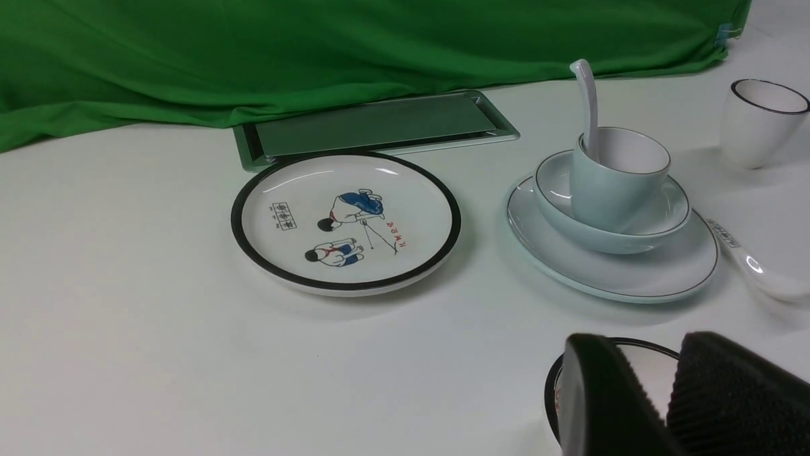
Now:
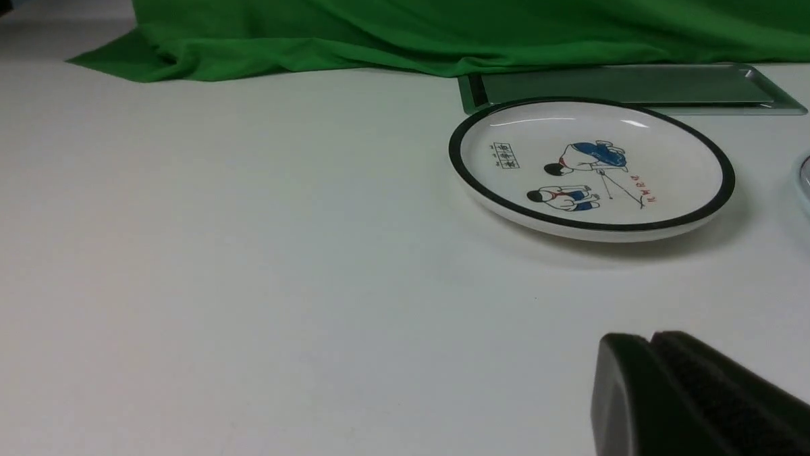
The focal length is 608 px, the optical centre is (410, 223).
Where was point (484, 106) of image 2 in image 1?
[259, 163]
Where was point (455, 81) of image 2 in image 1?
[230, 131]
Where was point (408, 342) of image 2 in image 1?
[216, 422]
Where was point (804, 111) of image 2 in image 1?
[518, 135]
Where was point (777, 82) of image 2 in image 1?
[498, 108]
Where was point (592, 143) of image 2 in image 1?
[356, 192]
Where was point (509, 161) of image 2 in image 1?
[287, 221]
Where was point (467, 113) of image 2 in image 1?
[244, 171]
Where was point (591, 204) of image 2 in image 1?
[357, 256]
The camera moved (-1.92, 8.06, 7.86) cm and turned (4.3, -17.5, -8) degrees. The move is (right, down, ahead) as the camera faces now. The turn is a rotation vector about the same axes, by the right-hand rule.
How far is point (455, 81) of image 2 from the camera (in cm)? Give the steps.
In image 1: (230, 131)
Lens distortion: small
Without the rotation = (230, 131) rotated by (-4.3, 17.5, 8) degrees = (432, 170)
Disparity in y = 170 − 81 = 89 px
Pixels from centre = 170 − 223 = -53 px
Depth = (focal length × move down − pixels from centre × move ahead) ÷ disparity = (608 × 8.06 − (-53) × 7.86) ÷ 89 = (4900.48 − (-416.58)) ÷ 89 = 5317.06 ÷ 89 = 59.7 cm
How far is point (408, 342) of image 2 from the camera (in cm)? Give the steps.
In image 1: (216, 422)
Lens distortion: small
Without the rotation = (216, 422) rotated by (-4.3, 17.5, 8) degrees = (377, 446)
Disparity in y = 446 − 342 = 104 px
Pixels from centre = 446 − 223 = 223 px
Depth = (focal length × move down − pixels from centre × move ahead) ÷ disparity = (608 × 8.06 − 223 × 7.86) ÷ 104 = (4900.48 − 1752.78) ÷ 104 = 3147.7 ÷ 104 = 30.3 cm
